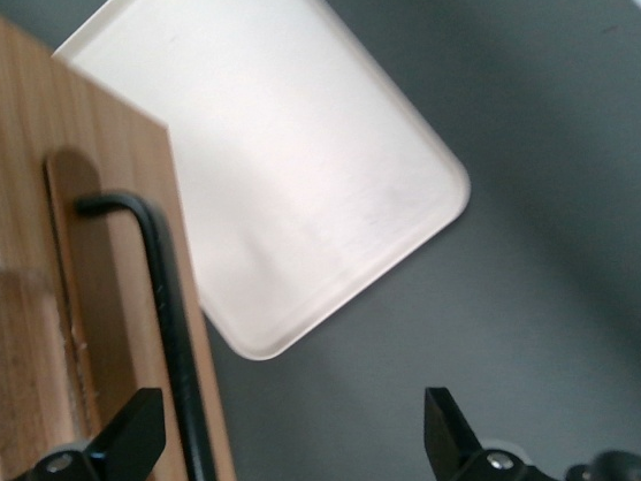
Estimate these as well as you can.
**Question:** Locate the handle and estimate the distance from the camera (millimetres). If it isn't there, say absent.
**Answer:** (168, 314), 174 mm

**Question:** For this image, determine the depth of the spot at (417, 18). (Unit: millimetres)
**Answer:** 422 mm

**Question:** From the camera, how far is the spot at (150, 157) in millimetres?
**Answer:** 247 mm

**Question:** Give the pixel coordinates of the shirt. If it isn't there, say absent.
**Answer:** absent

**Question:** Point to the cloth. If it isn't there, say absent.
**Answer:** absent

